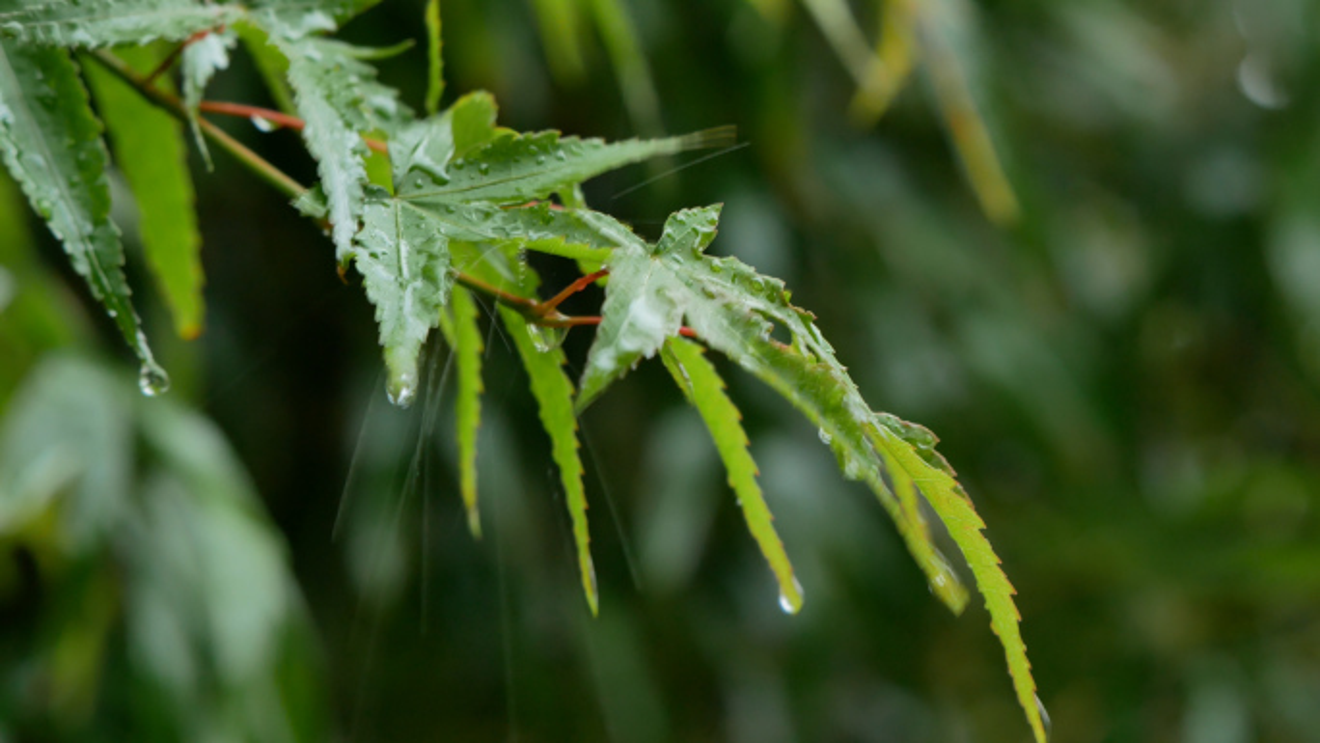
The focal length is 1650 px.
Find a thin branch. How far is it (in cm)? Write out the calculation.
Position in the image: (296, 190)
Endpoints: (93, 56), (689, 334)
Size in the image = √((689 − 93)² + (334 − 56)²) = 658 px
Real size ≈ 8.8 cm
Depth = focal length × real size / size in the image = 1650 × 8.8 / 658 = 22.1 cm
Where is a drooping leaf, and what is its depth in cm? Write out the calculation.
Position in the image: (751, 346)
Endpoints: (624, 246), (963, 589)
Size in the image = √((963 − 624)² + (589 − 246)²) = 482 px
Real size ≈ 5.1 cm
Depth = focal length × real size / size in the image = 1650 × 5.1 / 482 = 17.5 cm
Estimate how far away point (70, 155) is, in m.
0.21
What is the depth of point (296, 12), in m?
0.23
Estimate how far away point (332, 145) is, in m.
0.20
